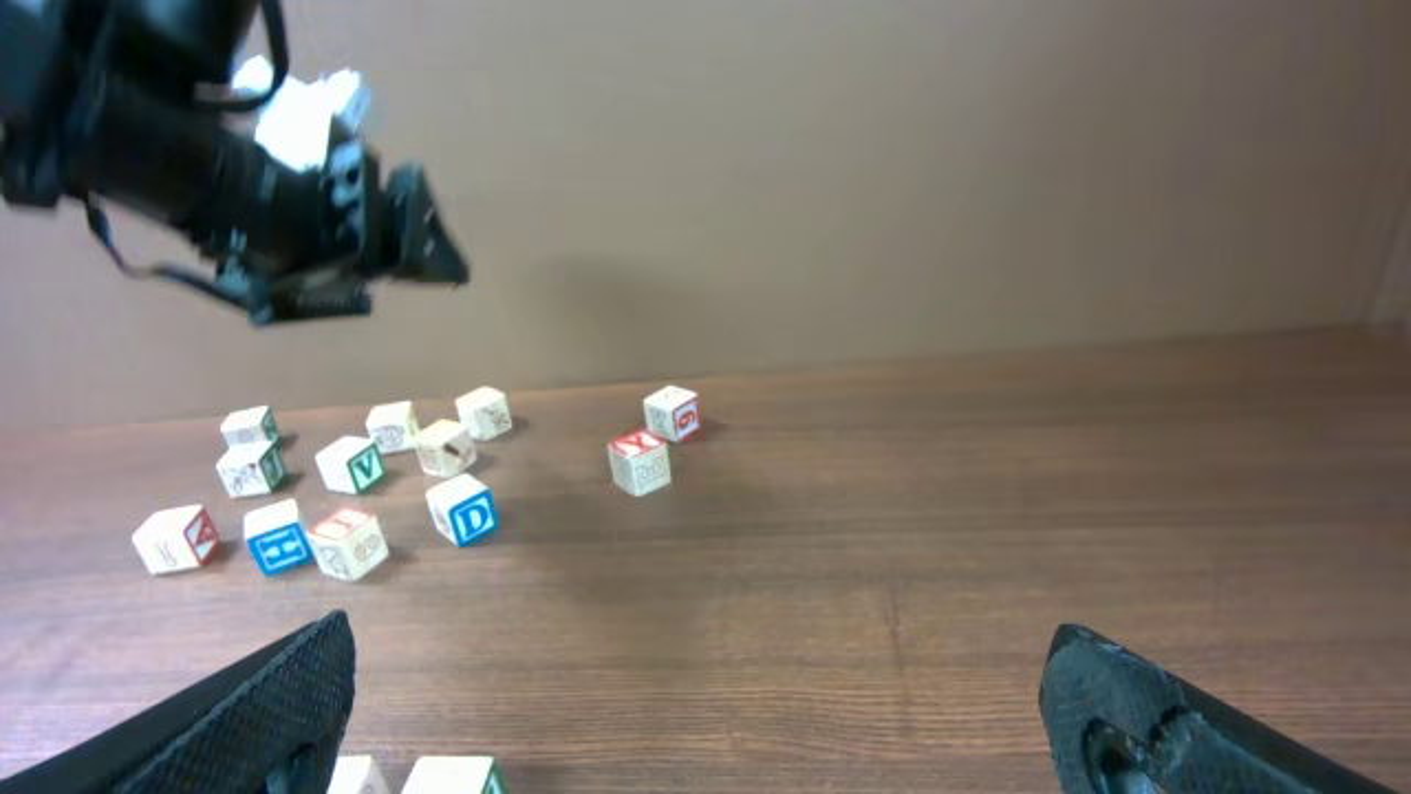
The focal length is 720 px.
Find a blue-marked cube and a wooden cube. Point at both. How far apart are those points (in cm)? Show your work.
Blue-marked cube: at (457, 499), depth ≈ 43.8 cm
Wooden cube: at (173, 539), depth ≈ 44.1 cm
Gap in the image plane ≈ 18.1 cm
Depth gap = 44.1 - 43.8 = 0.3 cm
Distance = √(gap in the image plane² + depth gap²) = √(18.1² + 0.3²) = 18.1 cm
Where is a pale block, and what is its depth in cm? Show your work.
Pixel: (640, 459)
Opposite edges: (634, 434), (646, 492)
Apparent span = √((646 - 634)² + (492 - 434)²) = 59 px
Actual span ≈ 3.9 cm
Distance = focal length · actual span / apparent span = 720 · 3.9 / 59 = 47.6 cm
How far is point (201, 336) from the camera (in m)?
0.65
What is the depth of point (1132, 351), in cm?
58.2
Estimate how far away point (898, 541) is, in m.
0.40
